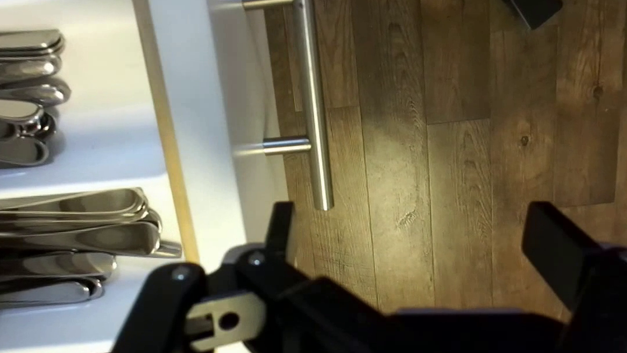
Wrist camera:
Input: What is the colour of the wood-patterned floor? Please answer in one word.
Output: Brown
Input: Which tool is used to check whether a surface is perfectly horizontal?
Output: A spirit level
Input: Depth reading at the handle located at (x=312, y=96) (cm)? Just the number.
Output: 23.1
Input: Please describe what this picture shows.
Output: The picture shows an open white drawer containing metal cutlery, with a metal bar handle on its front, above a wood-patterned floor, and black gripper parts in the foreground.
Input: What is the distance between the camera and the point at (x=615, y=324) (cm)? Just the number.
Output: 8.1
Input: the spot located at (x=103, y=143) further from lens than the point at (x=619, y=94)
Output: No
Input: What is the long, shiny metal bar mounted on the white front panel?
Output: It is a drawer handle.
